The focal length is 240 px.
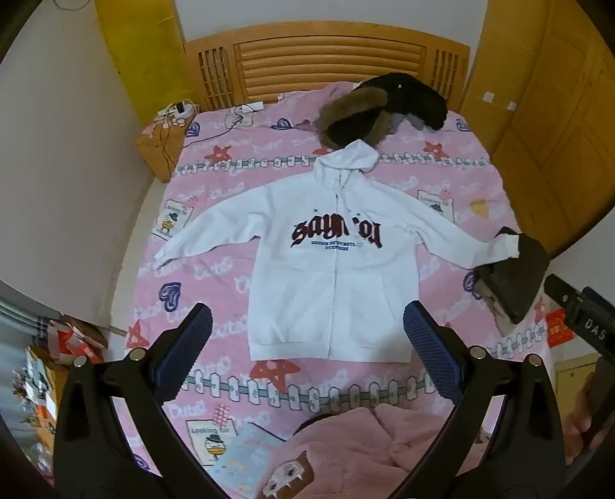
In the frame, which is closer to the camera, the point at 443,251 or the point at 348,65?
the point at 443,251

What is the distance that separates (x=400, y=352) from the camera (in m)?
0.650

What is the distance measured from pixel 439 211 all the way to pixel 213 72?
1487 mm

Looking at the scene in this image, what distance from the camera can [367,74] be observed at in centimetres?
116.7

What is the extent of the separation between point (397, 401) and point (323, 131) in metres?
1.131

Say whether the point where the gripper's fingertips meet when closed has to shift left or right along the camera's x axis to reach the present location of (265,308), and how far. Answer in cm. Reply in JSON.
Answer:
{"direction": "left", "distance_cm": 14.1}

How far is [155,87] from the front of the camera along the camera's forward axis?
1128mm

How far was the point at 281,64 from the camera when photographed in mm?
1121

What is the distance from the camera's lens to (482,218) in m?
0.881

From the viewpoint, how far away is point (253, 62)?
1.093 metres

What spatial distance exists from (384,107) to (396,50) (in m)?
0.464

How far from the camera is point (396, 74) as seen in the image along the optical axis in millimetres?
1095

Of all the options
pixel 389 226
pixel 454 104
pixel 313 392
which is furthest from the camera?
pixel 454 104

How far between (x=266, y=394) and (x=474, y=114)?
6.970 feet

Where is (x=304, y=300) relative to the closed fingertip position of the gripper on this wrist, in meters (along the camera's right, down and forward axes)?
(-0.014, 0.162, 0.616)

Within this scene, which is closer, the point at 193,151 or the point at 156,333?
the point at 156,333

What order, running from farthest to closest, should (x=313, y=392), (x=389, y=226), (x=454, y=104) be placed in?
(x=454, y=104)
(x=389, y=226)
(x=313, y=392)

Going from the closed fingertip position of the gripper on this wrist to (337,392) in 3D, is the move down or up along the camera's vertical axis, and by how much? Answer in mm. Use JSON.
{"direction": "down", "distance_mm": 432}

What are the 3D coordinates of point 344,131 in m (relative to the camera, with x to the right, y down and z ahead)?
(0.171, -0.520, 1.046)

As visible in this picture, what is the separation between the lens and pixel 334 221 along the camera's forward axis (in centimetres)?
89.2

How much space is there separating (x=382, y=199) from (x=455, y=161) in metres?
0.589

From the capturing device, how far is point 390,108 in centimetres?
107.0

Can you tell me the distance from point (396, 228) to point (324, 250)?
30.1 cm

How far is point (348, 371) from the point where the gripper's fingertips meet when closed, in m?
0.641

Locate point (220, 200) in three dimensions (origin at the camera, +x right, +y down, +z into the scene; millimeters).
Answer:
(-381, -170, 970)

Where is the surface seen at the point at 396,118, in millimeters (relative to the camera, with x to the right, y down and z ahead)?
(501, -689, 1150)

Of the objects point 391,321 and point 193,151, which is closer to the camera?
point 391,321
